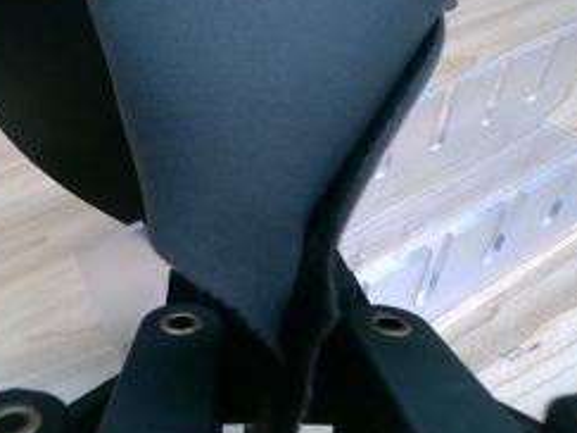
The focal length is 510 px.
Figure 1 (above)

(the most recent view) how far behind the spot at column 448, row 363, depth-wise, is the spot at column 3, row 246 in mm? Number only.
182
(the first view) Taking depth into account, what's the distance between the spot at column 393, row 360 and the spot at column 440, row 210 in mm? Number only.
231
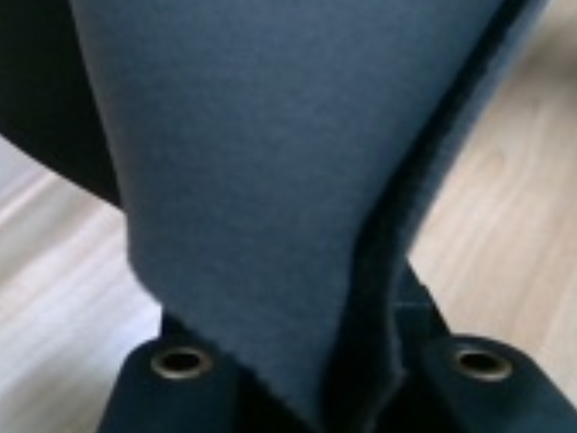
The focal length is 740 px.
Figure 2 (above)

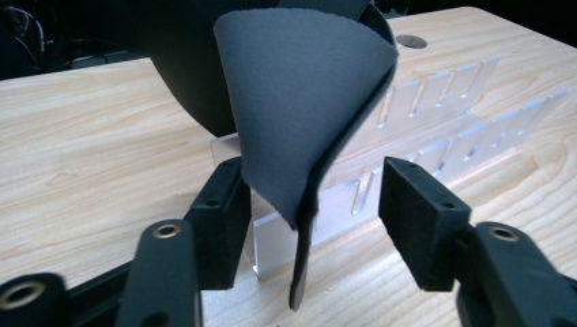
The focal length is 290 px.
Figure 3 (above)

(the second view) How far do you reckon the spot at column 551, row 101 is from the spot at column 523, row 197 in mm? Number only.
76
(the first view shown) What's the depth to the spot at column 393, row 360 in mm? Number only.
70
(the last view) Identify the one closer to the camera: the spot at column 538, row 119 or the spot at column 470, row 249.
spot at column 470, row 249
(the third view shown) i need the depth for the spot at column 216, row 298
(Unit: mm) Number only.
182
